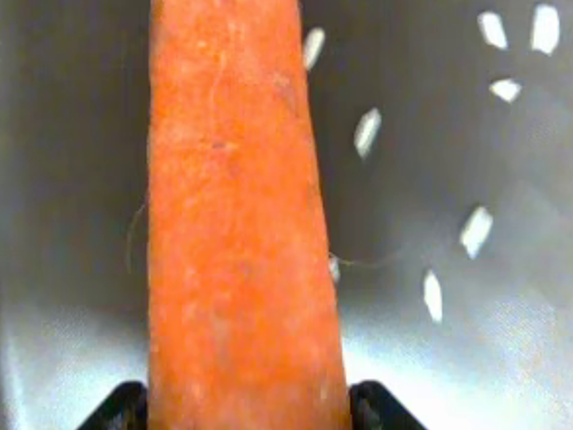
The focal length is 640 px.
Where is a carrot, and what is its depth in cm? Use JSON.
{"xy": [251, 429], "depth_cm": 7.1}
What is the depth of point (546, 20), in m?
0.100
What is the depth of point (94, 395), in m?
0.112
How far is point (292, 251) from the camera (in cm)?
7.9
